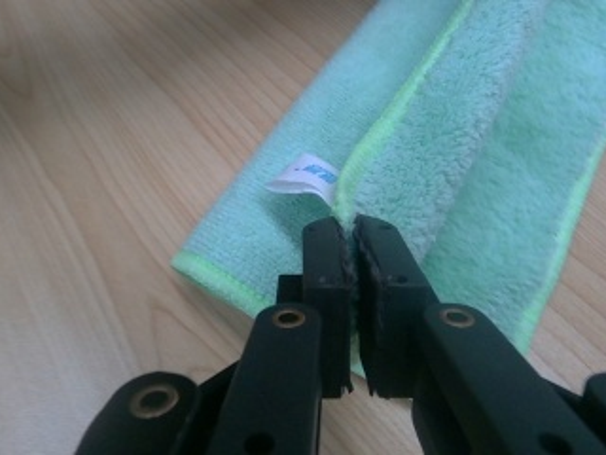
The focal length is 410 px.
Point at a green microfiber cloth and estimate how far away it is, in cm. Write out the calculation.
Pixel: (459, 109)
Edge pixels: (302, 97), (579, 205)
Size in the image = sqrt((579 - 302)^2 + (205 - 97)^2) = 297 px
Actual size: about 12.4 cm
Depth = focal length * actual size / size in the image = 410 * 12.4 / 297 = 17.1 cm
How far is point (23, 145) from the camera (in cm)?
19.7
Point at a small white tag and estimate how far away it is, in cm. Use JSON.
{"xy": [309, 175], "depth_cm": 16.1}
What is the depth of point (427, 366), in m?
0.07
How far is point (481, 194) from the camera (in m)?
0.16
